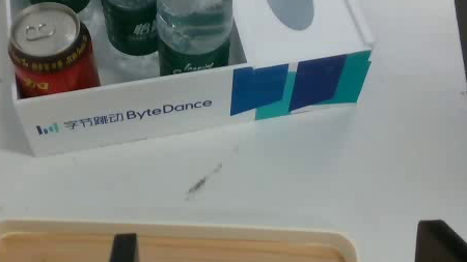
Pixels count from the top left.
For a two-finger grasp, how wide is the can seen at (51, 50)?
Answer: 0.063 meters.
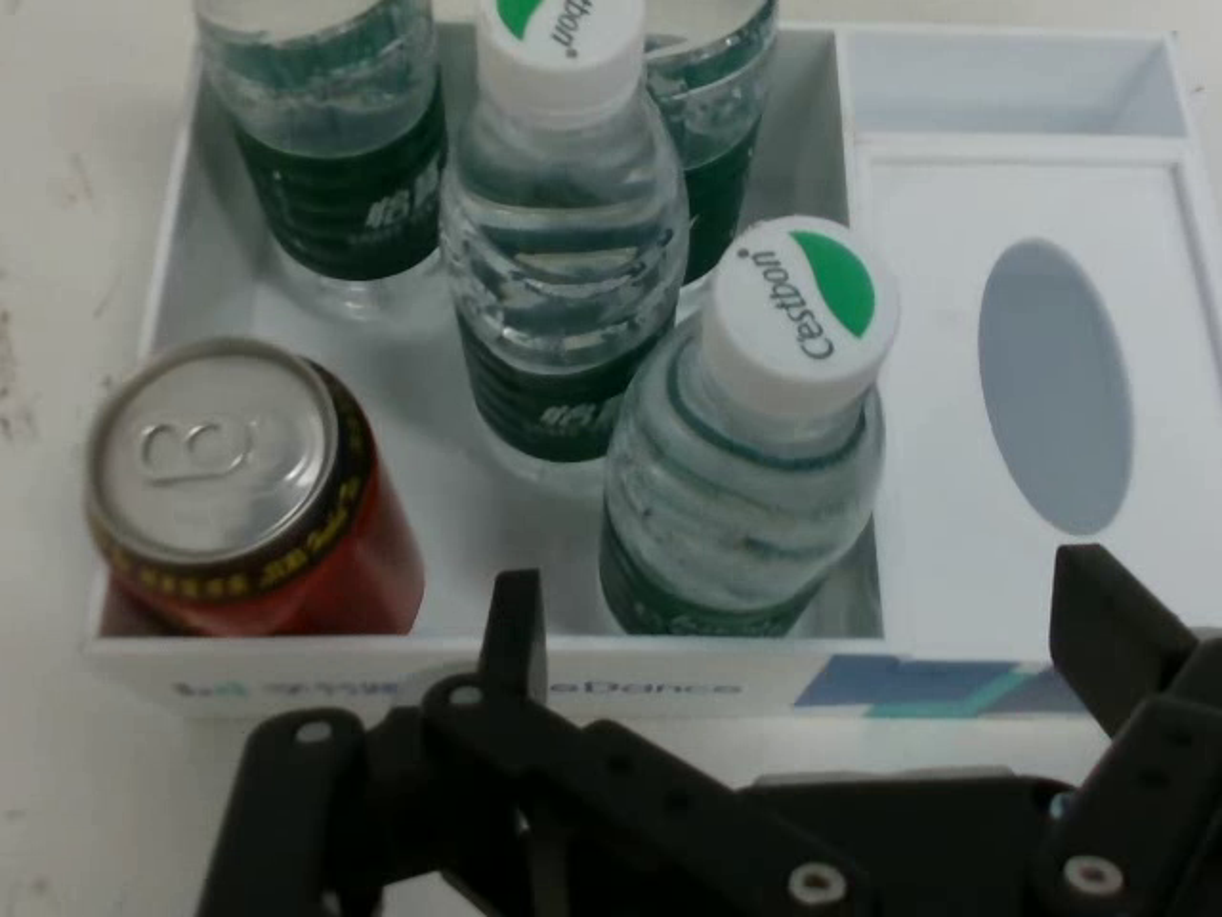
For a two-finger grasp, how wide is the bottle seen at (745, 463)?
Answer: 0.052 meters.
